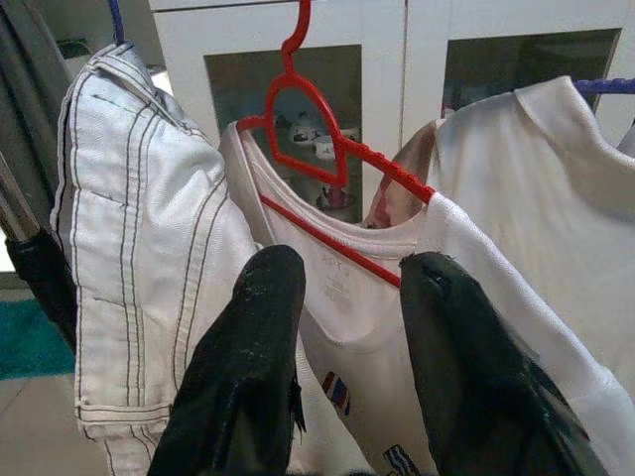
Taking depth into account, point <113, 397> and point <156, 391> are 2.2 cm apart.
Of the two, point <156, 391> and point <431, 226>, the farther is point <156, 391>.
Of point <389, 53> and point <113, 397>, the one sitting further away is point <389, 53>.
